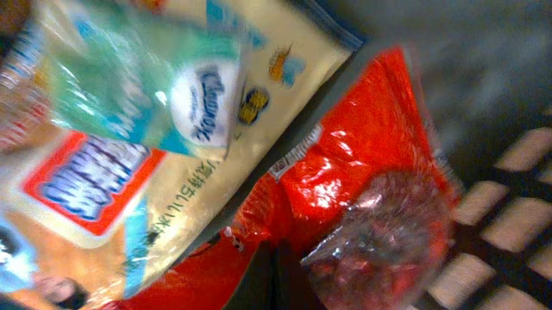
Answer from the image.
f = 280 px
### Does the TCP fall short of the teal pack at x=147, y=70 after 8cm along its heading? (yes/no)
No

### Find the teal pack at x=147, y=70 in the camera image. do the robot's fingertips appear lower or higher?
Lower

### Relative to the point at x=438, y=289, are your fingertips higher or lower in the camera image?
Higher

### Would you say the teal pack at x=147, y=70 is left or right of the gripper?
Left

